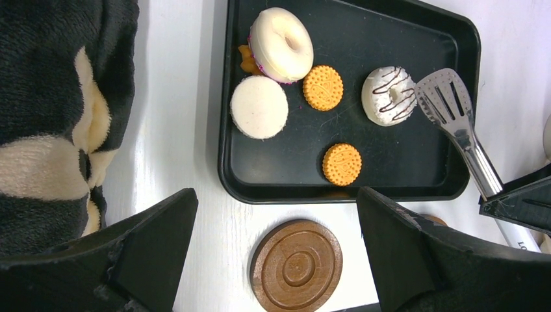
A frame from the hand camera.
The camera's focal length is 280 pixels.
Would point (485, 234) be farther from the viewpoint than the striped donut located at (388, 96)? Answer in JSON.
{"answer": true}
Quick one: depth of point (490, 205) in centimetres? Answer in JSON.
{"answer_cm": 27.4}
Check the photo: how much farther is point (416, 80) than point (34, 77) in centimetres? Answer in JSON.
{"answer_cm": 24.8}
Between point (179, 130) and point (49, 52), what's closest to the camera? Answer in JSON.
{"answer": "point (49, 52)"}
